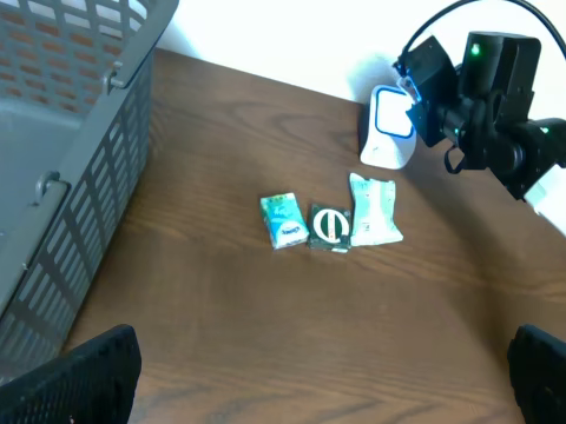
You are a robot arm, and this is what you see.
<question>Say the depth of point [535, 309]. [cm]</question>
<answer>60.4 centimeters.</answer>
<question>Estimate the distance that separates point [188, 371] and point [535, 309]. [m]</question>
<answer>0.557 meters.</answer>
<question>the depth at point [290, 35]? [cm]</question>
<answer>64.9 centimeters.</answer>
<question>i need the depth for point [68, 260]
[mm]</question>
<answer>358 millimeters.</answer>
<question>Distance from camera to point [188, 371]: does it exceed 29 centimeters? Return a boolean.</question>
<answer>True</answer>
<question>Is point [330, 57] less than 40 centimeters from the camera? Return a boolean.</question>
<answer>False</answer>
